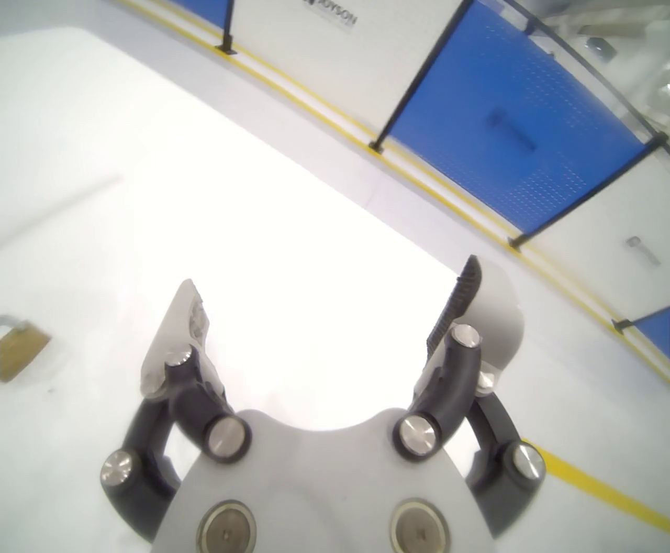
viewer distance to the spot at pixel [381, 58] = 5.4 feet.
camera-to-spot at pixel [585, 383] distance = 4.8 feet.
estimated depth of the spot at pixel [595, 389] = 4.9 feet.
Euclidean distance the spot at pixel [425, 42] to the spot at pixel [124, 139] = 6.2 feet.
